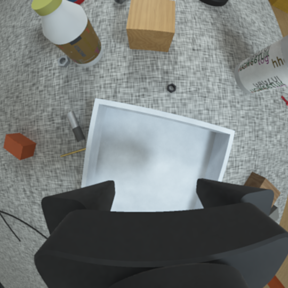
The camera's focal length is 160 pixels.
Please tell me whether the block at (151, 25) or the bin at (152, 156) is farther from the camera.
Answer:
The bin.
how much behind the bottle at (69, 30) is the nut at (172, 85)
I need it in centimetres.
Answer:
~10.8 centimeters.
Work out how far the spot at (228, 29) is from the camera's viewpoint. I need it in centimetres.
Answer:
~22.6 centimeters.
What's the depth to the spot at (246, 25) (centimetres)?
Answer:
~22.3 centimeters.
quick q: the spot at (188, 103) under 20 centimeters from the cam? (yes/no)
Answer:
No.
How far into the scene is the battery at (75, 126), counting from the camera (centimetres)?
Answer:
~23.4 centimeters.
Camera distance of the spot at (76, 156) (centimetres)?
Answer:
~25.4 centimeters.
